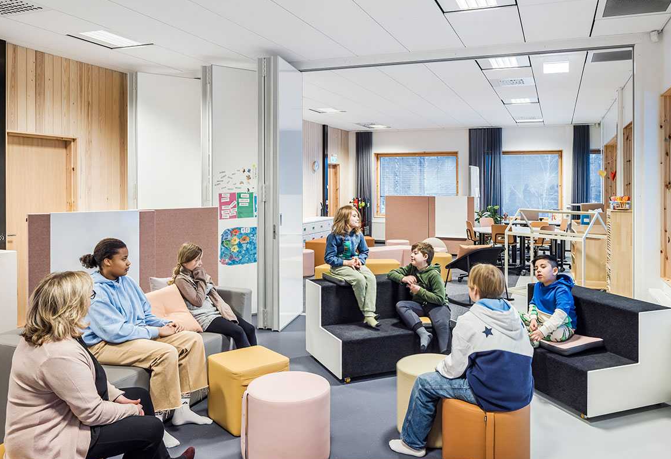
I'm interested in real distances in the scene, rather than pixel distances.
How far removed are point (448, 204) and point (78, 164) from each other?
641 centimetres

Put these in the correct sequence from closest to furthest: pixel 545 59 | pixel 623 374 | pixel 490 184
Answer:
pixel 623 374 < pixel 545 59 < pixel 490 184

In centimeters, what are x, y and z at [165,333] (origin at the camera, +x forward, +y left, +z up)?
(354, 110, -67)

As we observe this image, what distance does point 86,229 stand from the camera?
14.8 feet

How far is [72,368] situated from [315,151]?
32.8 feet

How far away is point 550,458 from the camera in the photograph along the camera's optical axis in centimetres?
297

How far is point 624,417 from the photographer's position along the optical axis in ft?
11.3

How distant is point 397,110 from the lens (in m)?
9.81

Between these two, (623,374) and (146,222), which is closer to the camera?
(623,374)

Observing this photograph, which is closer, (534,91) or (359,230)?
(359,230)

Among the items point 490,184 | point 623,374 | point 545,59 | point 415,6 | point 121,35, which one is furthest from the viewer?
point 490,184

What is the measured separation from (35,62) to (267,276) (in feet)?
10.5

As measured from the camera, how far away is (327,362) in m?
4.37

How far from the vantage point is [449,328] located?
447 cm

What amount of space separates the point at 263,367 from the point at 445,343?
1.63 metres

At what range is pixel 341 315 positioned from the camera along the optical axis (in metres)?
4.59

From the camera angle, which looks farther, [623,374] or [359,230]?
[359,230]

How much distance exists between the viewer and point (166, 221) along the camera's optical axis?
5.42 metres

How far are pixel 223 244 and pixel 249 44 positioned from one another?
2115 millimetres

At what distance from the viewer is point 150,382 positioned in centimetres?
323

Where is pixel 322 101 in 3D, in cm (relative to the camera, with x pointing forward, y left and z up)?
(895, 21, 208)

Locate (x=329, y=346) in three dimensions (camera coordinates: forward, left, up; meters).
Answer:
(4.33, 0.05, -0.92)

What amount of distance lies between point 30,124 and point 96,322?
130 inches
